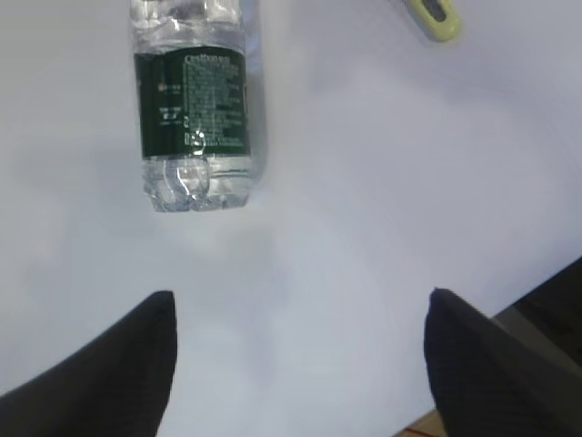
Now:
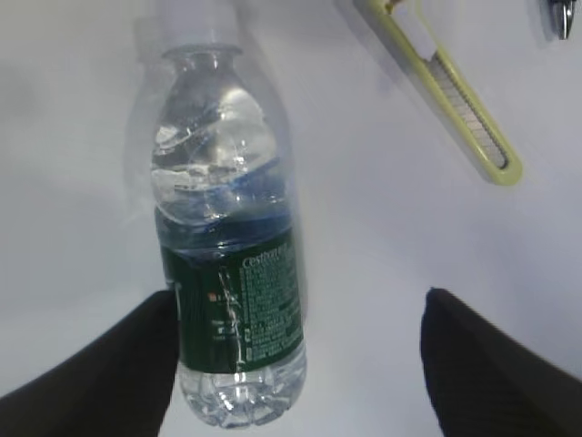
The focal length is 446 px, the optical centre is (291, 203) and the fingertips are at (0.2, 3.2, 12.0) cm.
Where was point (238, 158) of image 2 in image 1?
out of view
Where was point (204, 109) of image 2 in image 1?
out of view
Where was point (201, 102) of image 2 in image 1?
out of view
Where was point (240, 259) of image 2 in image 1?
[183, 56]
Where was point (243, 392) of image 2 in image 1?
[183, 174]
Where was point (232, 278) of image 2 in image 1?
[176, 71]
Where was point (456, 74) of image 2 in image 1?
out of view
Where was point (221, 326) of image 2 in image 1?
[166, 112]
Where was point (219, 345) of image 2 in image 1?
[164, 130]
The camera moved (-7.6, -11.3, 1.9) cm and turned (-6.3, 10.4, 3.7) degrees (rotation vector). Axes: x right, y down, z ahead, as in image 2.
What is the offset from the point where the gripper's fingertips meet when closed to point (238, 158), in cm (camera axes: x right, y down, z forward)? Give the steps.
Same point in image 1: out of view, so can't triangulate
Estimated depth: about 18.4 cm
Right of the camera = (x - centre x) * depth / focal length = (238 - 291) * 18.4 / 446 = -2.2 cm
Down from the camera = (y - centre y) * depth / focal length = (158 - 203) * 18.4 / 446 = -1.9 cm
Offset = (right, down, depth) - fingertips = (-2.2, -1.9, 18.4) - (0.2, 3.2, 12.0) = (-2.4, -5.1, 6.4) cm
Between the fingers? no
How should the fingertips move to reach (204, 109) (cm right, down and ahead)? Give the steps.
Same point in image 1: out of view, so can't triangulate
Estimated depth: about 18.2 cm
Right of the camera = (x - centre x) * depth / focal length = (204 - 291) * 18.2 / 446 = -3.6 cm
Down from the camera = (y - centre y) * depth / focal length = (109 - 203) * 18.2 / 446 = -3.8 cm
Offset = (right, down, depth) - fingertips = (-3.6, -3.8, 18.2) - (0.2, 3.2, 12.0) = (-3.8, -7.0, 6.2) cm
Between the fingers? no
